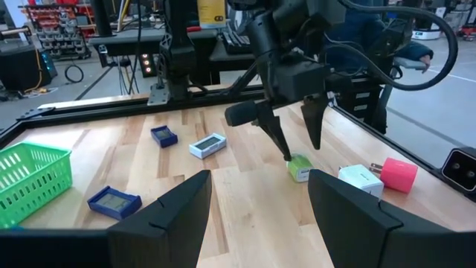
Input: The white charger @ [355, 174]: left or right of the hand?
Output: right
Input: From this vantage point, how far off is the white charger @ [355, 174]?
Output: ~32.3 cm
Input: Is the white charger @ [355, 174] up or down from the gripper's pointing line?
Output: down
